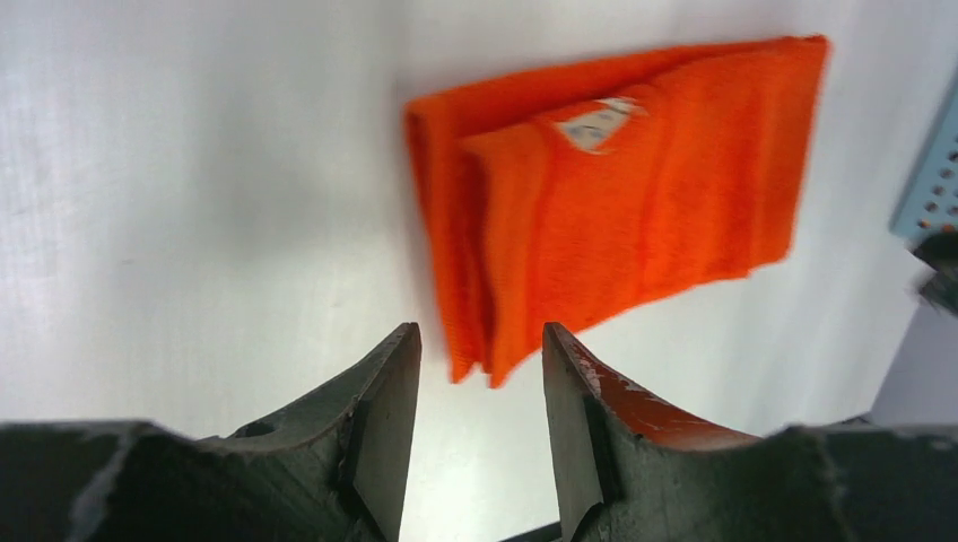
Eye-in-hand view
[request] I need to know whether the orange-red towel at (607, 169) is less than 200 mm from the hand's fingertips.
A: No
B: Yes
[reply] B
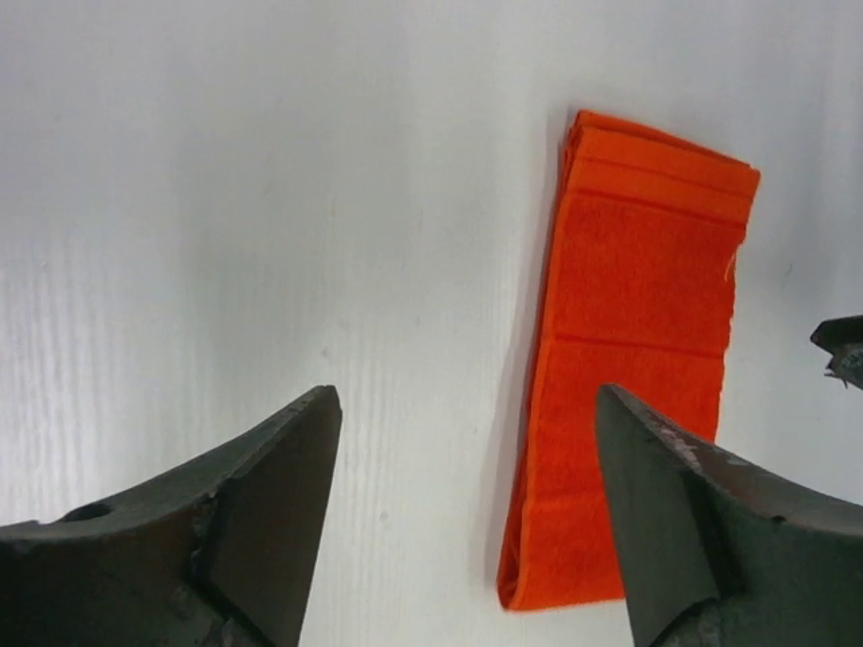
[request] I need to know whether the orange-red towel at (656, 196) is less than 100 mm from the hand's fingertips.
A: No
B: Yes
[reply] A
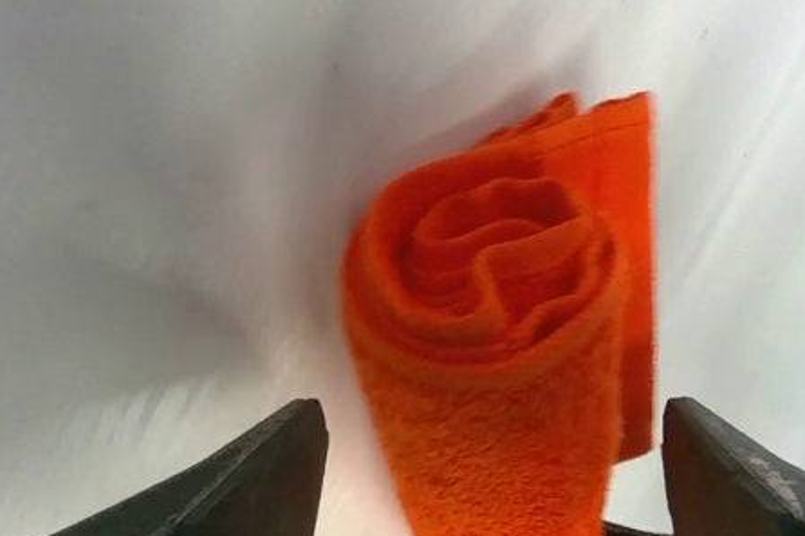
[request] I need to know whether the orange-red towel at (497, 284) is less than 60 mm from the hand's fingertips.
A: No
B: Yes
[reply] B
